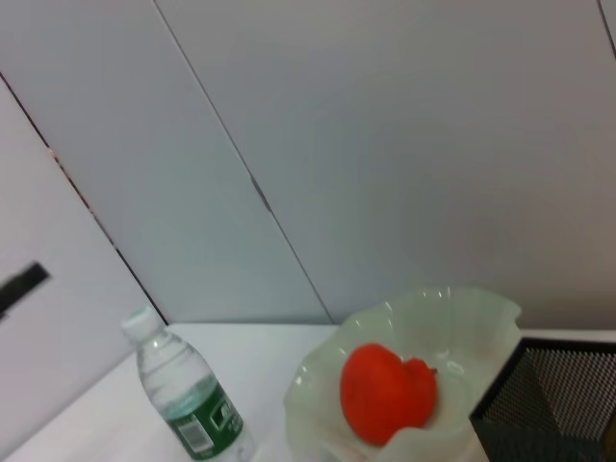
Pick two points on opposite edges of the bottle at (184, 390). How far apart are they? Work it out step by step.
Physical span ≈ 5.8 cm
Edge pixels: (156, 408), (212, 373)
Apparent span = √((212 - 156)² + (408 - 373)²) = 66 px
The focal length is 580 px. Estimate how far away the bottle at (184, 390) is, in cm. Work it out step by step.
Depth = focal length × physical span / apparent span = 580 × 5.8 / 66 = 51.0 cm
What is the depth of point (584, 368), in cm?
33.7
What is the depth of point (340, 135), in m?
0.572
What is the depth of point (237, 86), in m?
0.613
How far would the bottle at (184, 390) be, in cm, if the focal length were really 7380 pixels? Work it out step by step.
Depth = focal length × physical span / apparent span = 7380 × 5.8 / 66 = 648.5 cm
